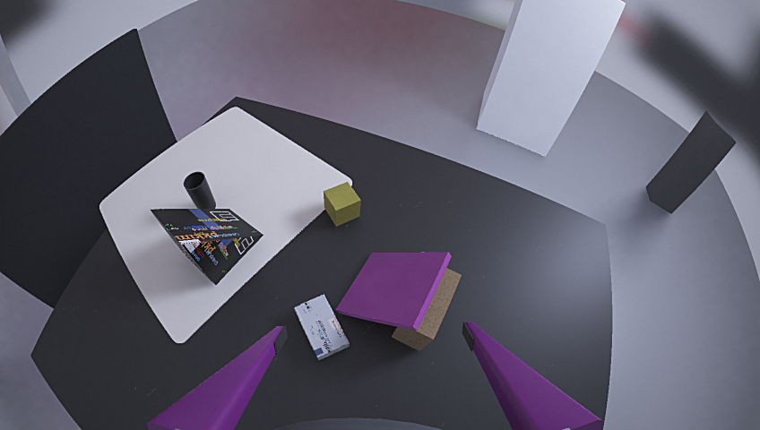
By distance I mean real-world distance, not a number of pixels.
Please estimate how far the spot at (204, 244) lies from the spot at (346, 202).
approximately 0.177 meters
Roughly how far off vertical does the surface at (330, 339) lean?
approximately 90 deg
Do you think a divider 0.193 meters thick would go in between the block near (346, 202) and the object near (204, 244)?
no
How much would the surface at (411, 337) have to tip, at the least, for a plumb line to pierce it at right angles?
approximately 90 deg
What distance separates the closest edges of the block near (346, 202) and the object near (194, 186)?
approximately 0.159 meters
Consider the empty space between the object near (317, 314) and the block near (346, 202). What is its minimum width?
approximately 0.102 meters
